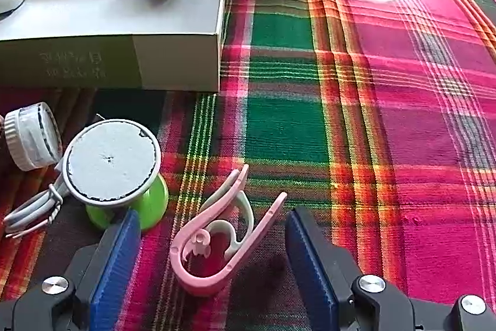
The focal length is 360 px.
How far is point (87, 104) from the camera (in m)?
0.173
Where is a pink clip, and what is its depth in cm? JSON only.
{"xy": [193, 240], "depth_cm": 11.3}
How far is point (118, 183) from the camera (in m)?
0.109
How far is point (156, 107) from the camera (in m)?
0.170
